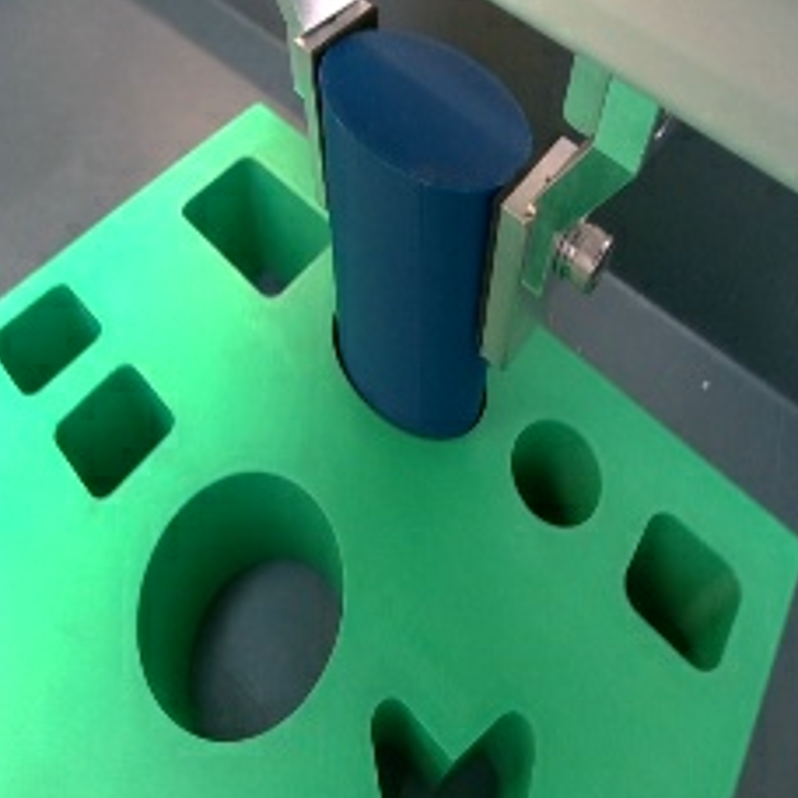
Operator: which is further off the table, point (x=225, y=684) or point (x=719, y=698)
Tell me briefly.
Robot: The one that's higher is point (x=719, y=698).
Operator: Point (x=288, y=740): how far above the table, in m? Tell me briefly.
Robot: Measured up from the table, point (x=288, y=740) is at 0.049 metres.
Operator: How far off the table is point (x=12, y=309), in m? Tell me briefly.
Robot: Relative to the table, the height of point (x=12, y=309) is 0.048 metres.
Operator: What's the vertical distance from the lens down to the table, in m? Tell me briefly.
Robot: The camera is 0.197 metres above the table.
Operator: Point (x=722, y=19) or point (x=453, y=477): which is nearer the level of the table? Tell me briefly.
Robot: Of point (x=722, y=19) and point (x=453, y=477), point (x=453, y=477) is lower.
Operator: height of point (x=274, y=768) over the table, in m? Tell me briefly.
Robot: Measured up from the table, point (x=274, y=768) is at 0.049 metres.
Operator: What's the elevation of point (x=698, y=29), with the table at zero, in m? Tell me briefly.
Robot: Point (x=698, y=29) is 0.163 metres above the table.
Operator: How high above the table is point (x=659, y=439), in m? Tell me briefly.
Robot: Measured up from the table, point (x=659, y=439) is at 0.049 metres.
